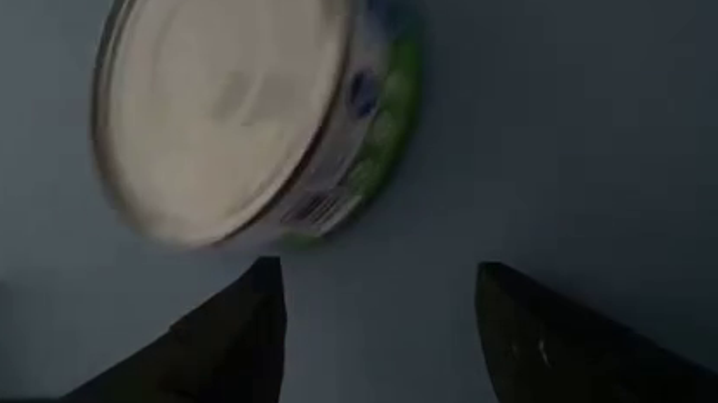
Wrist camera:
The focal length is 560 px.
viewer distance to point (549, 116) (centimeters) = 11.5
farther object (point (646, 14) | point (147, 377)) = point (646, 14)
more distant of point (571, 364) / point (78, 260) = point (78, 260)
